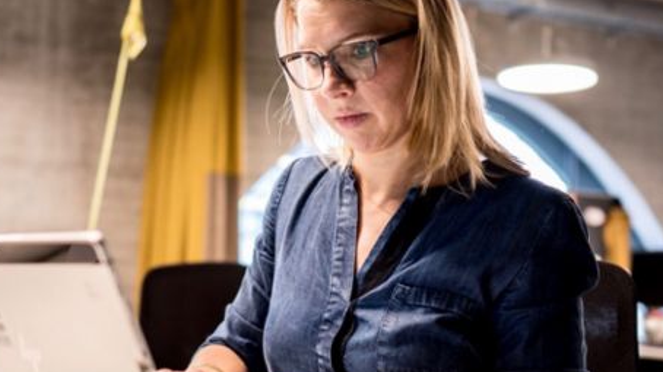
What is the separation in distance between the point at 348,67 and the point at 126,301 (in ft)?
2.34

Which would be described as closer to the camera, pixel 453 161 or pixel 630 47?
pixel 453 161

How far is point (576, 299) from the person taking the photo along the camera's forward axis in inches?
50.0

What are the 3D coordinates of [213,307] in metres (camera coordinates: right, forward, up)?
(-0.30, 2.54, -0.31)

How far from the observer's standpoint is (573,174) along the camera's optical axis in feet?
30.0

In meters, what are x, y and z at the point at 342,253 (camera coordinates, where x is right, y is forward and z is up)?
(0.02, 1.38, -0.09)

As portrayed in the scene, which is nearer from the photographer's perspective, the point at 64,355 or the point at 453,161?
the point at 64,355

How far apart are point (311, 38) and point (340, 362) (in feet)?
1.48

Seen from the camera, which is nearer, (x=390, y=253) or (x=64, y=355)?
(x=64, y=355)

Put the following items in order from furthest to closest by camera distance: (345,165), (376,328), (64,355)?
(345,165)
(376,328)
(64,355)

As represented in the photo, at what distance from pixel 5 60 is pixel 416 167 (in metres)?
5.77

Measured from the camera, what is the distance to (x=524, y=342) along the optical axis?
1221 millimetres

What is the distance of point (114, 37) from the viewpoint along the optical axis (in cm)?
700

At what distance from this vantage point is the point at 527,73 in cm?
598

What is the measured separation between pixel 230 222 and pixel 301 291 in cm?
453

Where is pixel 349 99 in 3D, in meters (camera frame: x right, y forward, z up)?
(0.03, 1.38, 0.12)

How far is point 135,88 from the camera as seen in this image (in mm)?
6996

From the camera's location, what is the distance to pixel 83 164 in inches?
269

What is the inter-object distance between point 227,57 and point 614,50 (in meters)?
4.24

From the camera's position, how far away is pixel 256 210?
8111 millimetres

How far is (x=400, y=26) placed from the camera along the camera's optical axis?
4.51ft

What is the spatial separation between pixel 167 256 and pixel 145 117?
1.26 meters

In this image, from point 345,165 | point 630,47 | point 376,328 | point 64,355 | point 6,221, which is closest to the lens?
point 64,355
